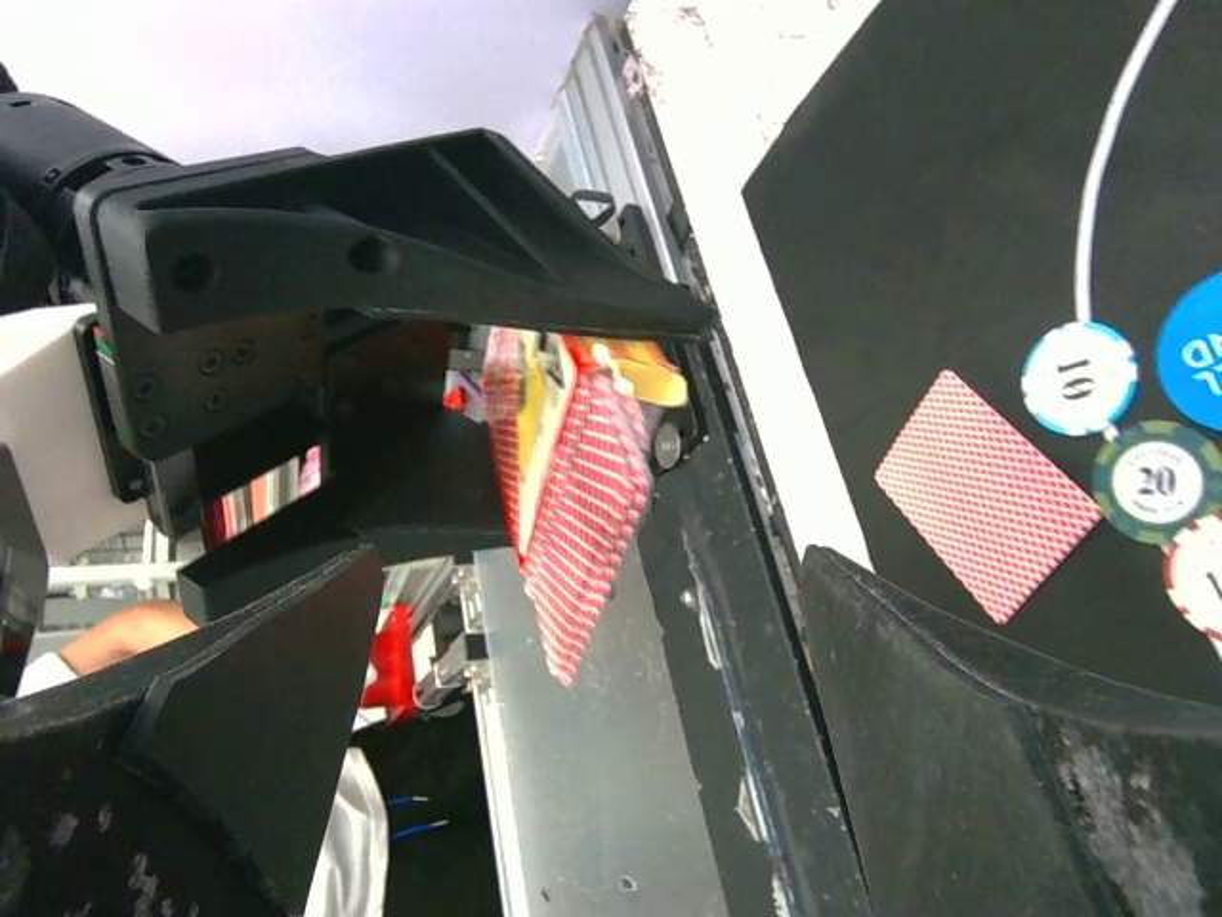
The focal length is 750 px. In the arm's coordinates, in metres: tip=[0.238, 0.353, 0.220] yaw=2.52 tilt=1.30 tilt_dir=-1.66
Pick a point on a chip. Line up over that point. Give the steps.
Chip: pixel (1159, 469)
Going straight down, the gripper lands at: (609, 561)
Gap right in the picture: about 0.008 m
Gap up in the picture: about 0.024 m
Picture right, in the arm's axes = (cos(yaw), sin(yaw)) = (cos(2.52), sin(2.52)) = (-0.813, 0.582)
Picture up, in the arm's axes = (-sin(yaw), cos(yaw)) = (-0.582, -0.813)
Move = gap right * picture right + gap up * picture up = 0.008 * (-0.813, 0.582) + 0.024 * (-0.582, -0.813) = (-0.020, -0.015) m
Goal = tip + move = (0.238, 0.353) + (-0.020, -0.015) = (0.218, 0.338) m
Distance to move = sqrt((-0.020)^2 + (-0.015)^2) = 0.025 m
Lined up before the move (within 0.02 m)? 0.025 >= 0.02, so no
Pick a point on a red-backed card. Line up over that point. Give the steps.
Red-backed card: pixel (982, 495)
Going straight down, the gripper lands at: (609, 561)
Gap right in the picture: about -0.059 m, after correcting for the viewing angle (in raw pixels, the point is right of the landing spot)
Gap up in the picture: about 0.020 m
Picture right, in the arm's axes = (cos(yaw), sin(yaw)) = (cos(2.52), sin(2.52)) = (-0.813, 0.582)
Picture up, in the arm's axes = (-sin(yaw), cos(yaw)) = (-0.582, -0.813)
Move = gap right * picture right + gap up * picture up = -0.059 * (-0.813, 0.582) + 0.020 * (-0.582, -0.813) = (0.036, -0.051) m
Goal = tip + move = (0.238, 0.353) + (0.036, -0.051) = (0.274, 0.302) m
Distance to move = sqrt(0.036^2 + (-0.051)^2) = 0.062 m
Lined up before the move (within 0.02 m)? 0.062 >= 0.02, so no
